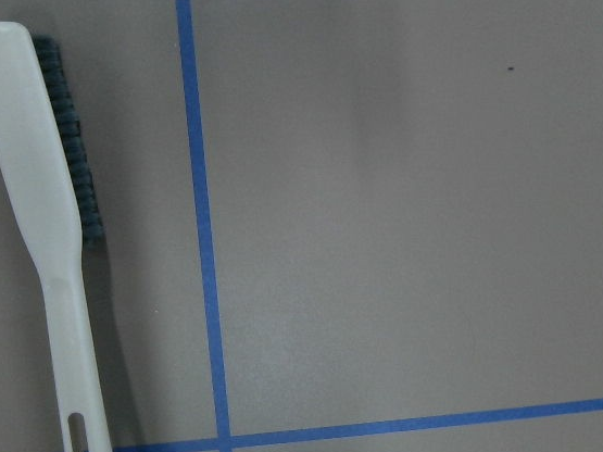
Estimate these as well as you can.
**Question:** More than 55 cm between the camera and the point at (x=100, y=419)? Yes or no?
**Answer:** no

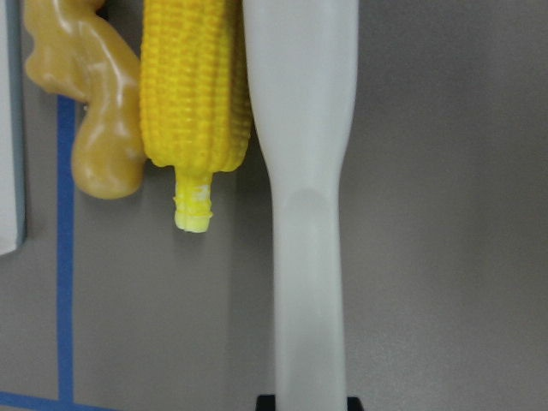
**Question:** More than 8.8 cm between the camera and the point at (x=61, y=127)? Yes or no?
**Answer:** yes

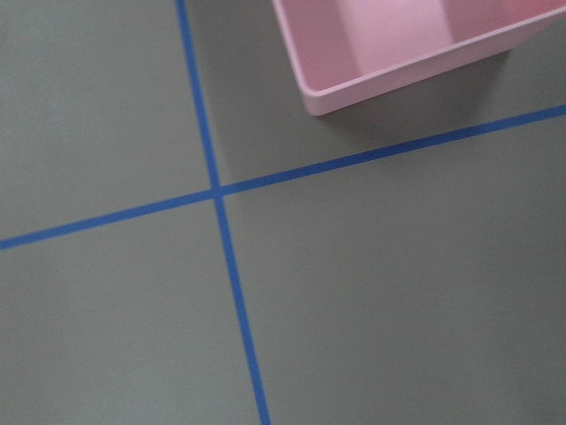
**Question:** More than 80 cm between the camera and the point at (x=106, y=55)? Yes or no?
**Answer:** no

